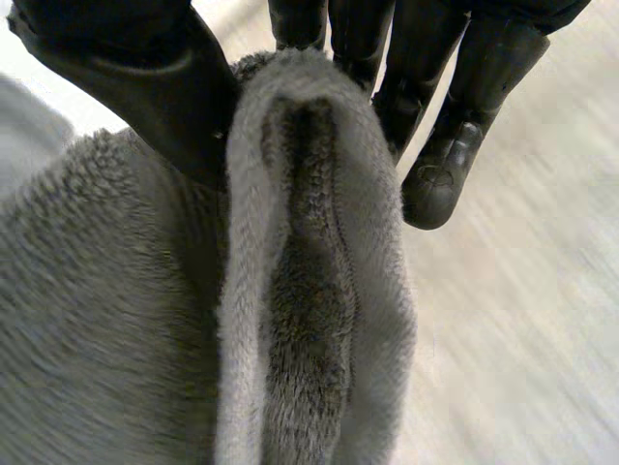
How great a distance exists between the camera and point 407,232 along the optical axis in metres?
0.57

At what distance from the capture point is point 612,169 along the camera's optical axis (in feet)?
1.55

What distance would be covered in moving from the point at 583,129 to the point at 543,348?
289 millimetres

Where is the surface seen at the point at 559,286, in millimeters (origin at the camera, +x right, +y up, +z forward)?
(313, -70, 466)

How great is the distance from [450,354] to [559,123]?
34.4cm

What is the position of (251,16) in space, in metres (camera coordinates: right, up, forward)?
(-0.120, 0.472, 0.843)

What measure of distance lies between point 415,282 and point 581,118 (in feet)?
1.01

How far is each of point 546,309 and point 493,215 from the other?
13.5 cm

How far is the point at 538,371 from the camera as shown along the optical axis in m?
0.45

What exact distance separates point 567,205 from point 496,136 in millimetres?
135

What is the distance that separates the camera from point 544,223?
491 mm

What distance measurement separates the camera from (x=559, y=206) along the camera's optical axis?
0.49m

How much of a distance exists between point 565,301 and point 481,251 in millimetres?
112

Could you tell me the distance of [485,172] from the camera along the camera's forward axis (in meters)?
0.54

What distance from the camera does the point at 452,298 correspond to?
51.7 centimetres

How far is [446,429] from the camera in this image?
481mm

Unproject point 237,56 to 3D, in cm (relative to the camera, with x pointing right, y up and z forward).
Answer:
(-15.0, 37.8, 83.1)

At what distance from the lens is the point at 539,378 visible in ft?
1.48
